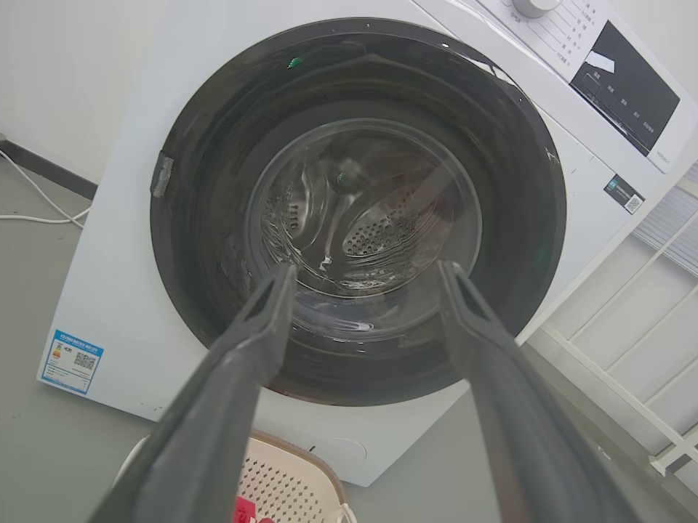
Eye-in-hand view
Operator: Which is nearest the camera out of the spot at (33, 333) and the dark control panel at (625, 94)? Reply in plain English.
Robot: Measured from the camera, the closer of the spot at (33, 333) and the dark control panel at (625, 94) is the dark control panel at (625, 94).
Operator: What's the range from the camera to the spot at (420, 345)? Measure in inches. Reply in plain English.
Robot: Measured from the camera, the spot at (420, 345) is 20.2 inches away.
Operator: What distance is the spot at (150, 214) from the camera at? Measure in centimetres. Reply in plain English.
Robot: Looking through the camera, the spot at (150, 214) is about 41.2 centimetres away.
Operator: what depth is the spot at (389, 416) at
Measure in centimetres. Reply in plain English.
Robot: The camera is separated from the spot at (389, 416) by 62.0 centimetres.
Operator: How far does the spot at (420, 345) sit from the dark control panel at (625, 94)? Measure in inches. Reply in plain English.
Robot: The spot at (420, 345) lies at a distance from the dark control panel at (625, 94) of about 16.3 inches.
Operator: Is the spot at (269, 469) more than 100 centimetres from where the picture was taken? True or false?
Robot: false
